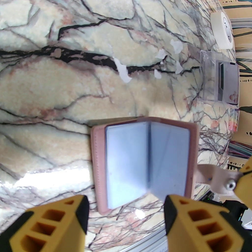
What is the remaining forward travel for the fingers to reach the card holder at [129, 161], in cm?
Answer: It's 7.2 centimeters.
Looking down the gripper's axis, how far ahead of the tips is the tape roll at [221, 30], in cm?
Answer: Around 32.4 centimeters to go.
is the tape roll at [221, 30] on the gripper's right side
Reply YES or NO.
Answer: YES
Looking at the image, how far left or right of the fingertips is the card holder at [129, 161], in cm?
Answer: Probably 1.1 centimeters to the right.
